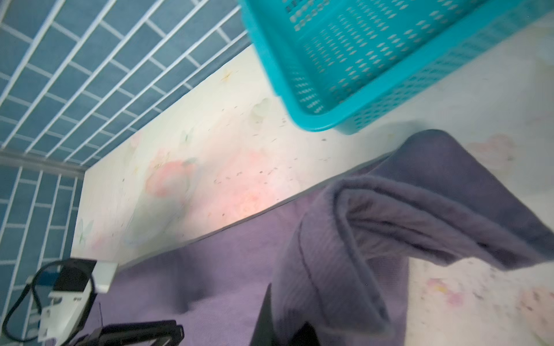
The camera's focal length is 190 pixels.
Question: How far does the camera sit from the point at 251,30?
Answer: Somewhere near 9.1 in.

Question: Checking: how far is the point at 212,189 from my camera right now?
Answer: That's 14.0 in.

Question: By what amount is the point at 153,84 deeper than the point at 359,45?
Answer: By about 7.5 in.

